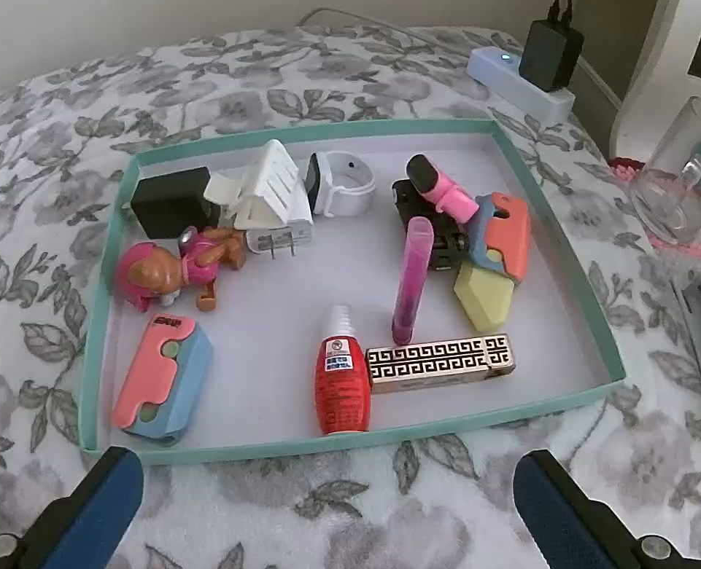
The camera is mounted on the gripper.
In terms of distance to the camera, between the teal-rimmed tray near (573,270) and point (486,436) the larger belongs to the teal-rimmed tray near (573,270).
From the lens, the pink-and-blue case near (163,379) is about 21.5 cm away.
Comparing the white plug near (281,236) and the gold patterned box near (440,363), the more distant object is the white plug.
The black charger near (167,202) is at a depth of 26.8 cm.
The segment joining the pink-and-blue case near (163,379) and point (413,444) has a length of 13.5 cm.
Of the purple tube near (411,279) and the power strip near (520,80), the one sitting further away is the power strip.
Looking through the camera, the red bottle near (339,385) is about 21.6 cm away.
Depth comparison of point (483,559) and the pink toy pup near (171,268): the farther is the pink toy pup near (171,268).
